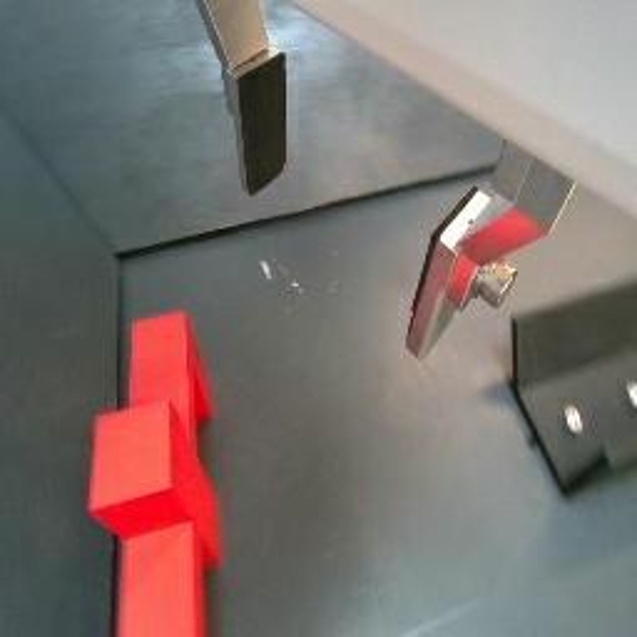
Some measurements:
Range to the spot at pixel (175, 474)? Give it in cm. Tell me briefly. It's about 15.8 cm away.
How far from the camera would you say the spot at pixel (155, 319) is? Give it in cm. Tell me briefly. I'd estimate 22.7 cm.
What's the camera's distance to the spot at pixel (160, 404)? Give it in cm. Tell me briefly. The depth is 16.5 cm.
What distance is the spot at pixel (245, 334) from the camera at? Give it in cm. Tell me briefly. About 30.4 cm from the camera.
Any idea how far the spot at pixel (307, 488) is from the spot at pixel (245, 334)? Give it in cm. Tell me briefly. Best guess: 10.3 cm.
